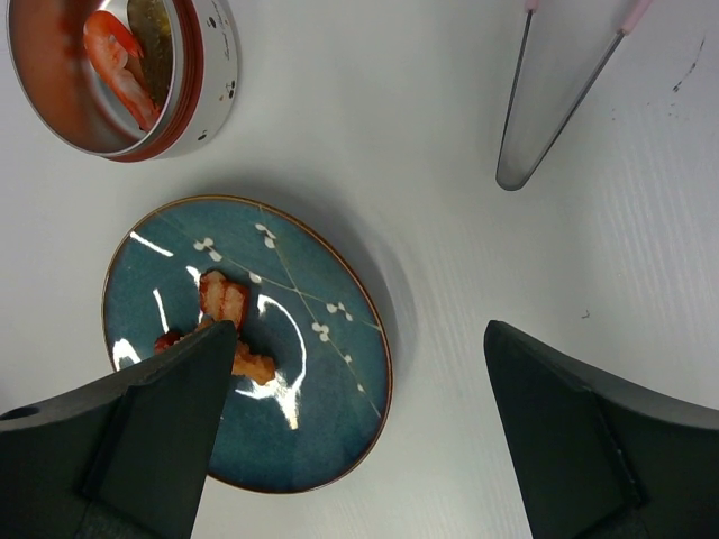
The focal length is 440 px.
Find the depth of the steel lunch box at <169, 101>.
The camera is 22.3 cm from the steel lunch box at <169, 101>.
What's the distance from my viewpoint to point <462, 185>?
About 24.7 cm from the camera.
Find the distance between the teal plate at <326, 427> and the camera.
Approximately 30.0 cm.
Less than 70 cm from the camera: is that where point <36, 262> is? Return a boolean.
True
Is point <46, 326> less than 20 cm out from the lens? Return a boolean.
False
